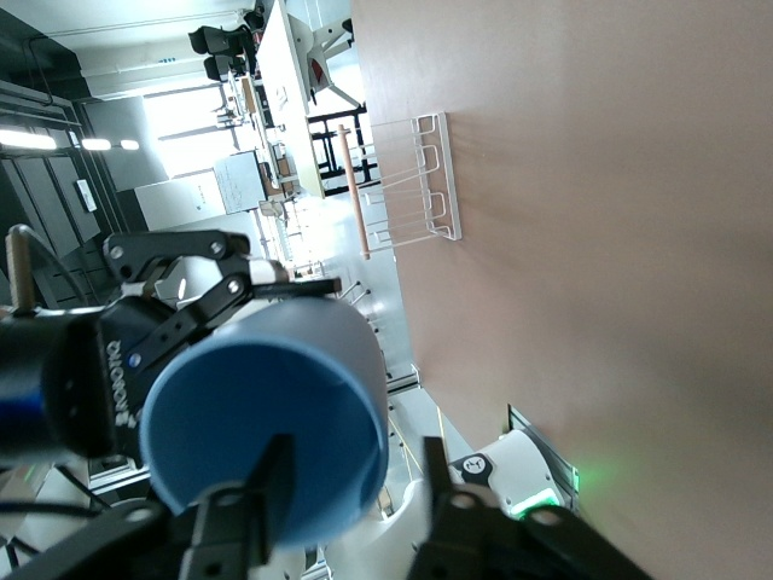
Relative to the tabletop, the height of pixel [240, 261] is 397 millimeters.
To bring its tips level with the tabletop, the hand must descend 377 millimeters.
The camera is 399 millimeters above the tabletop.
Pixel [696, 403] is 0 millimeters above the tabletop.
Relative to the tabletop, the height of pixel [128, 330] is 460 millimeters.
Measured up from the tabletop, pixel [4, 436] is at 519 millimeters.
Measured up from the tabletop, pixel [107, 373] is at 476 millimeters.
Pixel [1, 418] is 517 millimeters above the tabletop.
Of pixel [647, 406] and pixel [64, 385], pixel [647, 406] is lower.
